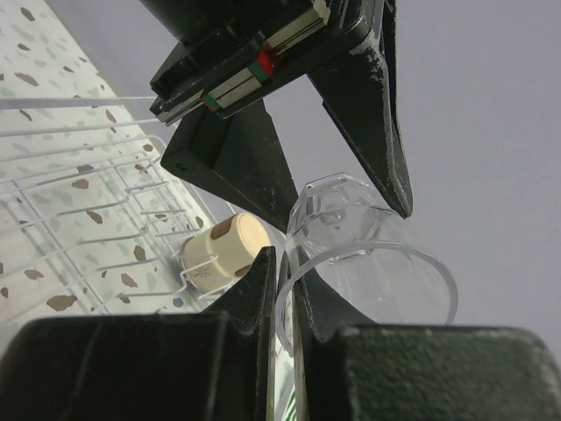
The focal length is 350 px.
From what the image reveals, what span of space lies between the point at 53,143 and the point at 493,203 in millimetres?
530

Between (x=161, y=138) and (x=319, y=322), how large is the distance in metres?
0.511

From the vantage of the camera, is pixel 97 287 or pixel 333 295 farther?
pixel 97 287

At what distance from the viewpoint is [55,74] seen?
41.3 cm

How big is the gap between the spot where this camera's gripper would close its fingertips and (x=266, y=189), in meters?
0.039

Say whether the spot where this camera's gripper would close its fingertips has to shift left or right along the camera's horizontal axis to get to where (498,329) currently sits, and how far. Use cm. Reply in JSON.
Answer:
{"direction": "right", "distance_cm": 2.2}

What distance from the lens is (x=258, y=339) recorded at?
53mm

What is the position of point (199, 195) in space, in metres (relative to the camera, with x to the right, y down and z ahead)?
(-0.136, -0.032, 0.535)

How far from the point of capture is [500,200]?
444 mm

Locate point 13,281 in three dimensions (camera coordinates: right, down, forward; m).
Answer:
(-0.220, 0.053, 0.274)

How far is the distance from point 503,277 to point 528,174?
0.150m

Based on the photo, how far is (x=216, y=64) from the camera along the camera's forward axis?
112 mm

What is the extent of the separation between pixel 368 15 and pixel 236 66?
0.138ft

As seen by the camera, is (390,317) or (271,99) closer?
(390,317)

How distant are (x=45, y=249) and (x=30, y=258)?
1.5cm

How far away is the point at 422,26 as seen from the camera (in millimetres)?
394

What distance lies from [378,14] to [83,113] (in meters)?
0.422

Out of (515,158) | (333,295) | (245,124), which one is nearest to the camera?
(333,295)

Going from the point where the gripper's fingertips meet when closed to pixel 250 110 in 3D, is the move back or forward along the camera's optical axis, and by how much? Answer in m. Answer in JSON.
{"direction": "forward", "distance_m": 0.025}

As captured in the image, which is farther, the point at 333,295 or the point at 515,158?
the point at 515,158

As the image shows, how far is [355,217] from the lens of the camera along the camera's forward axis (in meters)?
0.135

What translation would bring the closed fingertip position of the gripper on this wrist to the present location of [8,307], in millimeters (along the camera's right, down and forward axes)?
(-214, 53, 113)

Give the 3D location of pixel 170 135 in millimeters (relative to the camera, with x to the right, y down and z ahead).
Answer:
(-181, -124, 532)

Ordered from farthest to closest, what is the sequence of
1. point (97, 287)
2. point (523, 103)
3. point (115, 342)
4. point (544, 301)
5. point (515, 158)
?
point (544, 301) > point (515, 158) > point (523, 103) > point (97, 287) > point (115, 342)

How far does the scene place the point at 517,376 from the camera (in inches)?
1.18

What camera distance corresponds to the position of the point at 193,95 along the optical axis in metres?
0.122

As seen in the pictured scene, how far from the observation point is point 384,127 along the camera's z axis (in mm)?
116
